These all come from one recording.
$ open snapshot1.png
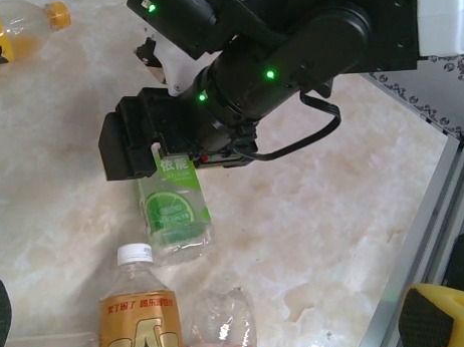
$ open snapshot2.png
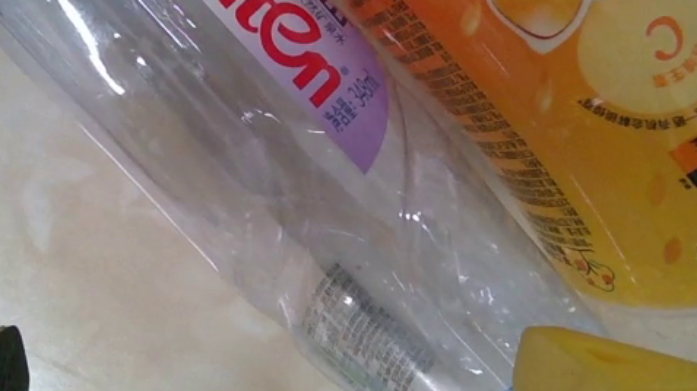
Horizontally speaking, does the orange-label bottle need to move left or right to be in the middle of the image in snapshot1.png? Right.
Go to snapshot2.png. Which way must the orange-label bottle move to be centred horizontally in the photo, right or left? Left.
